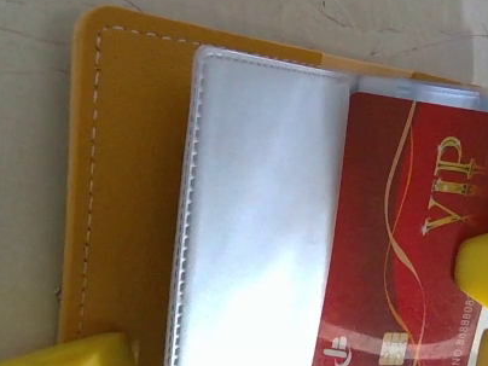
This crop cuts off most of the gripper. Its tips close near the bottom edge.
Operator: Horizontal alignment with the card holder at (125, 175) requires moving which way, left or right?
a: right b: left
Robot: b
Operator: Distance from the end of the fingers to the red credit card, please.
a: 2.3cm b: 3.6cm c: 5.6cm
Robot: c
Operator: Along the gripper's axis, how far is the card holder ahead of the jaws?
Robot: 0.7cm
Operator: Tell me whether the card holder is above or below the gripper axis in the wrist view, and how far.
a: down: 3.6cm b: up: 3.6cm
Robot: b
